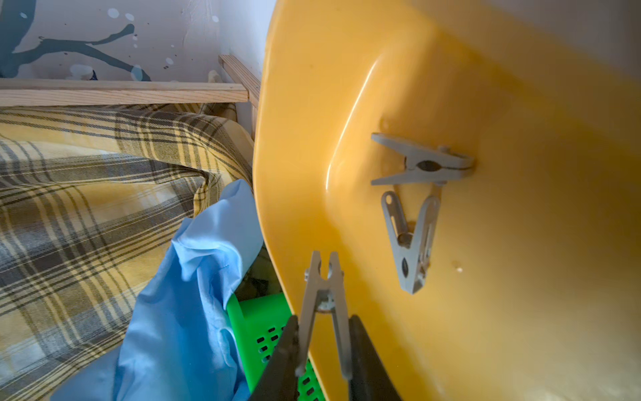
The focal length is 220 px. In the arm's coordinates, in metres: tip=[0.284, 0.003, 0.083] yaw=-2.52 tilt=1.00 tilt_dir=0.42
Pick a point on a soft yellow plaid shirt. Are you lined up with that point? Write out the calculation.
Soft yellow plaid shirt: at (105, 174)
Going straight down, the gripper lands at: (412, 277)
Error right in the image ~ -0.318 m
Error up in the image ~ 0.019 m
Image right, in the arm's axes = (cos(yaw), sin(yaw)) = (cos(-2.52), sin(-2.52)) = (-0.813, -0.582)
Image up, in the arm's axes = (-sin(yaw), cos(yaw)) = (0.582, -0.813)
Move = error right * image right + error up * image up = -0.318 * (-0.813, -0.582) + 0.019 * (0.582, -0.813) = (0.270, 0.170) m
Goal = tip + move = (0.284, 0.003) + (0.270, 0.170) = (0.554, 0.173) m
Distance to move = sqrt(0.270**2 + 0.170**2) = 0.319 m
Lined up (within 0.02 m)? 0.319 >= 0.02, so no
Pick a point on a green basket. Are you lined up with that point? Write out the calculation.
Green basket: at (259, 316)
Going straight down, the gripper lands at: (412, 277)
Error right in the image ~ -0.108 m
Error up in the image ~ -0.080 m
Image right, in the arm's axes = (cos(yaw), sin(yaw)) = (cos(-2.52), sin(-2.52)) = (-0.813, -0.582)
Image up, in the arm's axes = (-sin(yaw), cos(yaw)) = (0.582, -0.813)
Move = error right * image right + error up * image up = -0.108 * (-0.813, -0.582) + (-0.080) * (0.582, -0.813) = (0.041, 0.128) m
Goal = tip + move = (0.284, 0.003) + (0.041, 0.128) = (0.325, 0.131) m
Distance to move = sqrt(0.041**2 + 0.128**2) = 0.134 m
Lined up (within 0.02 m)? 0.134 >= 0.02, so no
